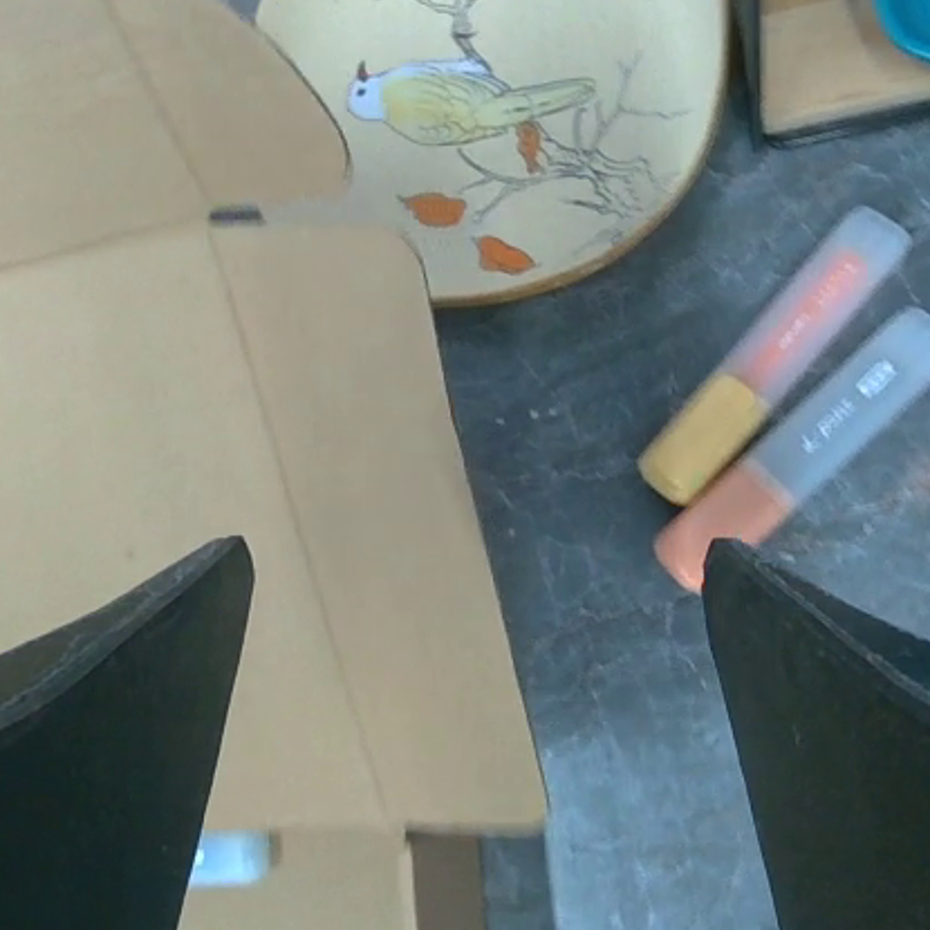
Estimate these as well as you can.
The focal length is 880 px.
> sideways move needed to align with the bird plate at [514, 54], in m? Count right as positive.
0.015
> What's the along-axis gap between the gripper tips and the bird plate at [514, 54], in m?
0.257
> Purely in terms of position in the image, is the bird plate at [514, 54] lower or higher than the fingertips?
higher
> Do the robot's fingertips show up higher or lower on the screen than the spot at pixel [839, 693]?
higher
